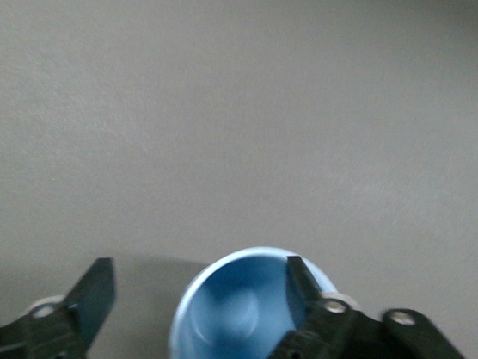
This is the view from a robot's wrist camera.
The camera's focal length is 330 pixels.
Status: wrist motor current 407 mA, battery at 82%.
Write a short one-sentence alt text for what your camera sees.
A blue cup sits between two black gripper fingers against a plain grey surface.
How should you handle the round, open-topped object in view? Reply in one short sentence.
Grip it gently by its rim or sides, without squeezing hard enough to bend or tip it.
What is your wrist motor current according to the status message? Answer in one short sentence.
The wrist motor current is 407 mA.
How far would the fingers have to move in a straight line to touch the cup located at (236, 312), in millimetres?
About 90 mm
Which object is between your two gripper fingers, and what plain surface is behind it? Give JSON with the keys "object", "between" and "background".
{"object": "blue cup", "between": "black gripper fingers", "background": "plain grey surface"}
